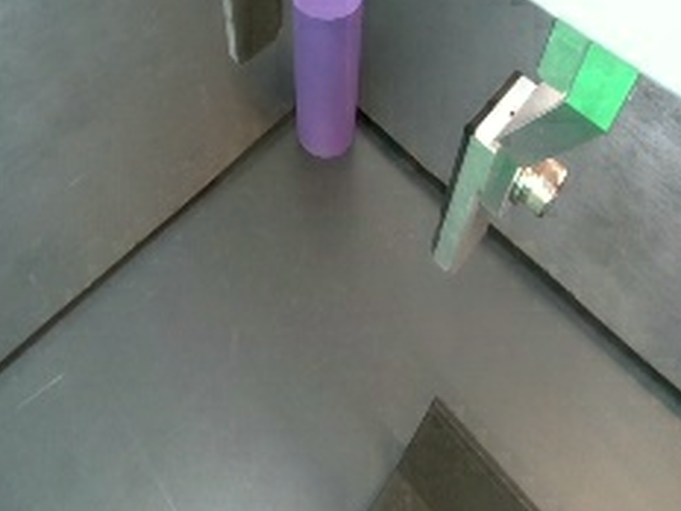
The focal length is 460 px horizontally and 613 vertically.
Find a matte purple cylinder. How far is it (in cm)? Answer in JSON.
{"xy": [330, 57], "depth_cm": 31.9}
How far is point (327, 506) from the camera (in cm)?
26.0
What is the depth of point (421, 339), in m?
0.31
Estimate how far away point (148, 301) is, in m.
0.32
